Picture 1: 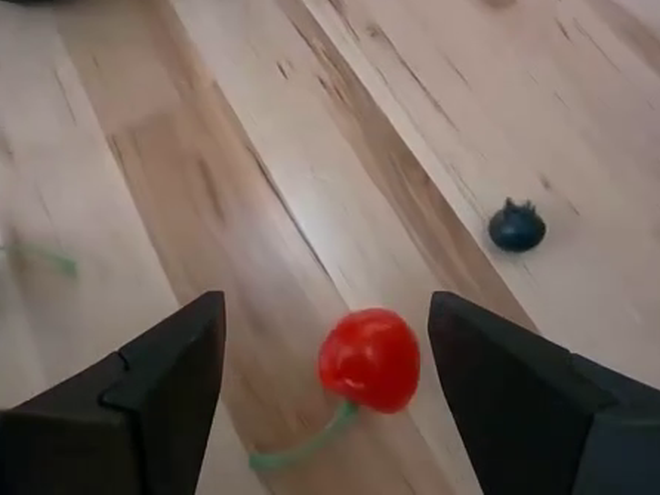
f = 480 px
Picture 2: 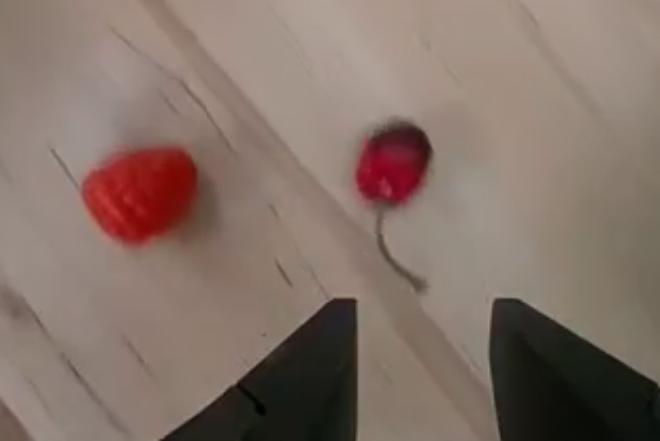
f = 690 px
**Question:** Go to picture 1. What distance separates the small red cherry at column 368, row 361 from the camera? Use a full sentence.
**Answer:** From the lens, the small red cherry at column 368, row 361 is about 11.8 cm away.

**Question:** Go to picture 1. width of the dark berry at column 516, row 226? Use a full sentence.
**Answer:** Measured across, the dark berry at column 516, row 226 comes to 1.5 cm.

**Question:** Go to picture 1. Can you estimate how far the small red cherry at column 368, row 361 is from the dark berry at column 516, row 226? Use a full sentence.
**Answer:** The small red cherry at column 368, row 361 lies at a distance from the dark berry at column 516, row 226 of about 5.9 cm.

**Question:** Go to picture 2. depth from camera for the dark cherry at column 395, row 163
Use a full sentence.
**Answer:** From where the picture was taken, the dark cherry at column 395, row 163 is about 18.0 cm away.

